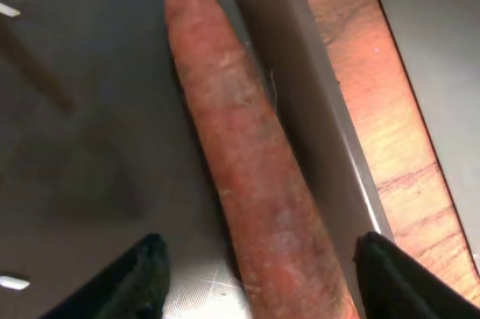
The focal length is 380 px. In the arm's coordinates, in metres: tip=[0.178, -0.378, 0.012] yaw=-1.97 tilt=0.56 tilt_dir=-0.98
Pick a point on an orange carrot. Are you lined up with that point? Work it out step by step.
Orange carrot: pixel (288, 264)
Going straight down, the gripper lands at: (255, 254)
Gap right in the picture ≈ 0.006 m
Gap up in the picture ≈ -0.001 m
Picture right, in the arm's axes = (cos(yaw), sin(yaw)) = (cos(-1.97), sin(-1.97)) = (-0.389, -0.921)
Picture up, in the arm's axes = (-sin(yaw), cos(yaw)) = (0.921, -0.389)
Move = gap right × picture right + gap up × picture up = 0.006 × (-0.389, -0.921) + (-0.001) × (0.921, -0.389) = (-0.003, -0.005) m
Goal = tip + move = (0.178, -0.378) + (-0.003, -0.005) = (0.175, -0.383) m
Distance to move = √((-0.003)² + (-0.005)²) = 0.006 m
Lined up (within 0.02 m)? 0.006 < 0.02, so yes
